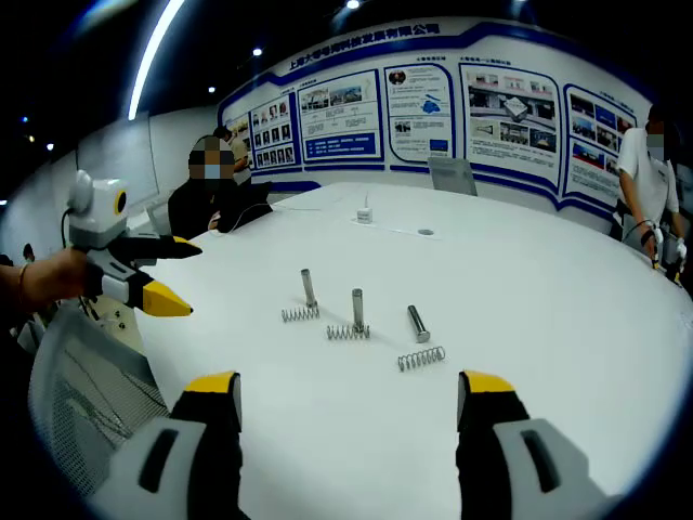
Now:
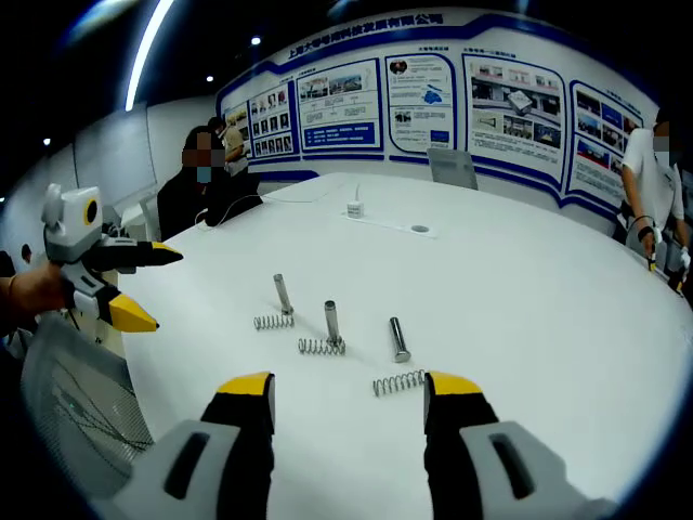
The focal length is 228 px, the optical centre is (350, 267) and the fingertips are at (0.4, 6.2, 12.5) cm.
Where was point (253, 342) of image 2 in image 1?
[283, 332]
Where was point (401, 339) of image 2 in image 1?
[420, 323]
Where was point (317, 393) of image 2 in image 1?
[347, 373]
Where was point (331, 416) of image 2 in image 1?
[361, 392]
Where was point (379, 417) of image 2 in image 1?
[405, 390]
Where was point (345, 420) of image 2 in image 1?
[375, 394]
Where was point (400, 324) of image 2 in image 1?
[418, 310]
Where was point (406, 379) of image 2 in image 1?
[427, 355]
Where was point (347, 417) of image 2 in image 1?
[375, 391]
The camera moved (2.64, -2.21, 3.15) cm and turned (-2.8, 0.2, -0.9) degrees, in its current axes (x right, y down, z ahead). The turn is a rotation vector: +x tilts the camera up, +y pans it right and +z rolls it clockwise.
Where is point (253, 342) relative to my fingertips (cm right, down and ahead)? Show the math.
In image 1: (283, 332)
Lens distortion: too large to triangulate
Depth ≈ 24.9 cm
Right of the camera ≈ -11.8 cm
Down from the camera ≈ 9.2 cm
From the fingertips = (right, down, depth) - fingertips = (-11.8, 9.2, 24.9) - (0.4, 6.2, 12.5) = (-12.2, 3.0, 12.4) cm
Is that point where the fingertips would close? no
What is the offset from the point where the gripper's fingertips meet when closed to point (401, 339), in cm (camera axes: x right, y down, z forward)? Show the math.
In image 1: (420, 323)
Lens distortion: small
Corrected for the turn = (420, 323) rotated by (2.8, -0.2, 0.9) degrees = (418, 312)
Disparity in y = 312 - 339 = -27 px
Pixels from centre = 312 - 267 = 45 px
Depth = (focal length * move down - pixels from centre * move ahead) / disparity = (228 * (-2.21) - 45 * 3.15) / (-27) = (-503.88 - 141.75) / (-27) = -645.63 / (-27) = 23.9 cm
Right of the camera ≈ 5.6 cm
Down from the camera ≈ 8.0 cm
From the fingertips = (right, down, depth) - fingertips = (5.6, 8.0, 23.9) - (0.4, 6.2, 12.5) = (5.2, 1.8, 11.4) cm
Is that point where the fingertips would close? no
